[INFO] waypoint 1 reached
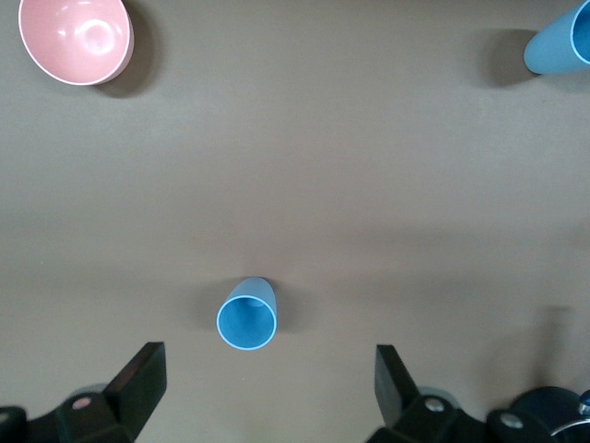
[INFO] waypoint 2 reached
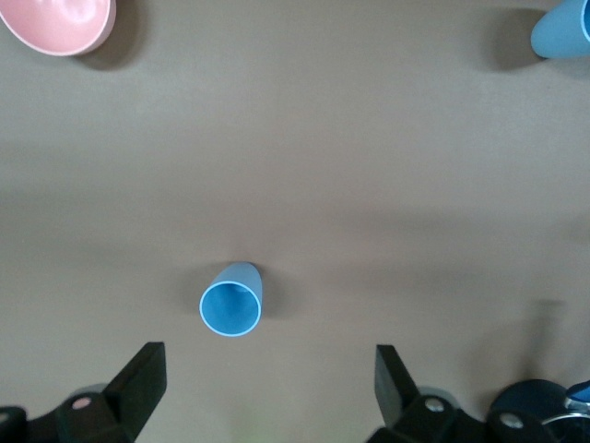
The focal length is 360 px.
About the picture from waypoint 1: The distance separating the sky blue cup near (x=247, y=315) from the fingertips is 39.7 centimetres.
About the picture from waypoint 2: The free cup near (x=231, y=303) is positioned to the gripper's left.
